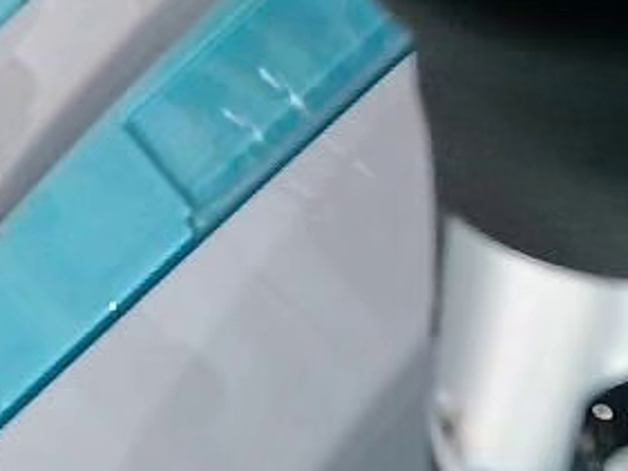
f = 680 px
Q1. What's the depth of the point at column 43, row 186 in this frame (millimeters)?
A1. 177 mm.

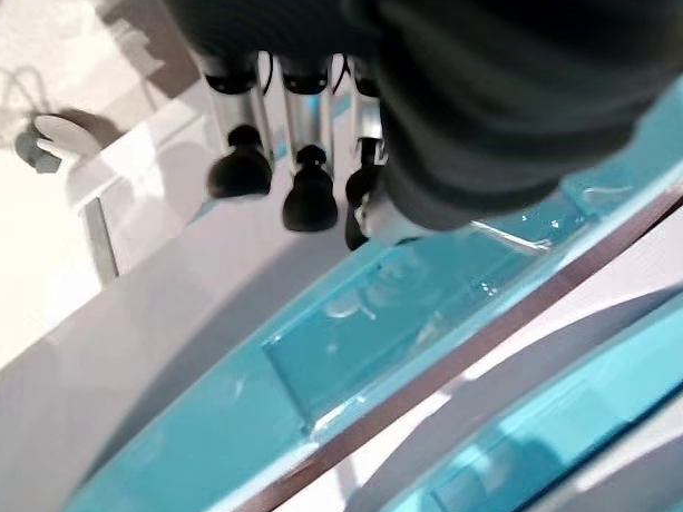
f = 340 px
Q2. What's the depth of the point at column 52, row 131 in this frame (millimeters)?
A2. 474 mm.

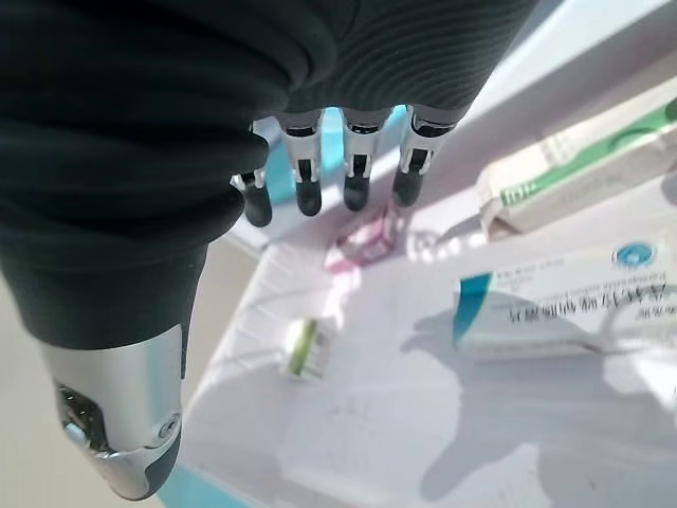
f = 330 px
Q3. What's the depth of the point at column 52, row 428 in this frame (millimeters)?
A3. 438 mm.

